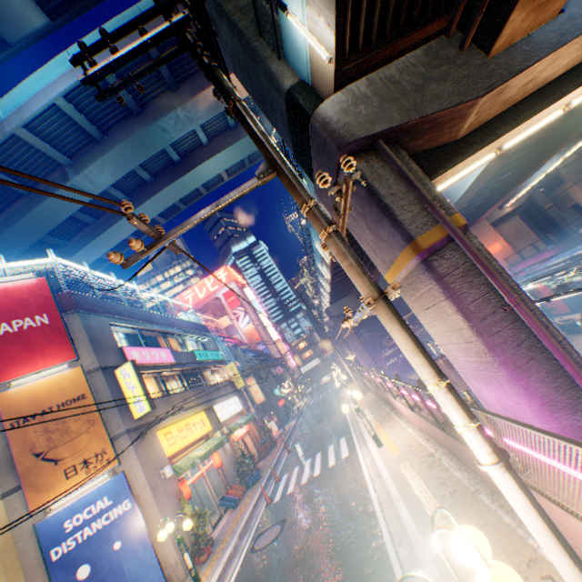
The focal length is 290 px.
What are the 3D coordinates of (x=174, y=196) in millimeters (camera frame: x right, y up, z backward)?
(-10629, 8561, -26469)

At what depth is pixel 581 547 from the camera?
11.8 feet

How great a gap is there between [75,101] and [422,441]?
25576 millimetres

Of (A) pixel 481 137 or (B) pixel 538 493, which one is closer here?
(B) pixel 538 493

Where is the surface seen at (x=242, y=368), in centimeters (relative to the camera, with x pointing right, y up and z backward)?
(-621, -993, -3716)

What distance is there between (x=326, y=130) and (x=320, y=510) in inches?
464

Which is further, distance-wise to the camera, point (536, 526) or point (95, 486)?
point (95, 486)

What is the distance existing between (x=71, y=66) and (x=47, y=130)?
4.09 metres

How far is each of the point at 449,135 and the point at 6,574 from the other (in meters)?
18.4

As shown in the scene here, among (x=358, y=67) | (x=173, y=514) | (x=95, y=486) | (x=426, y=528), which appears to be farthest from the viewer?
(x=173, y=514)

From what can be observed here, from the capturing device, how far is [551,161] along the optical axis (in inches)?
1144

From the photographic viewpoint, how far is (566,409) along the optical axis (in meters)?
5.85

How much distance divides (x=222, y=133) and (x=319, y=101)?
20.4 meters

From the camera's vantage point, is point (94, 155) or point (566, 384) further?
point (94, 155)

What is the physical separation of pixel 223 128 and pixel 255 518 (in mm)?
27303

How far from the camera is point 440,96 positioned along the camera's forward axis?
23.0ft

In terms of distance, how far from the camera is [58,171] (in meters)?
20.6

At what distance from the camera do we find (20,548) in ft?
29.8

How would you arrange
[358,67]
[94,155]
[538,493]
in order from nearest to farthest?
[538,493] → [358,67] → [94,155]

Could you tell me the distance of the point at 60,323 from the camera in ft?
41.7

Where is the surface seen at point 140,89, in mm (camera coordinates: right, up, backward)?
(-2360, 3158, -4562)

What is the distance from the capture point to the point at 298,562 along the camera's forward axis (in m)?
7.86

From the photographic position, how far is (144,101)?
19844 mm
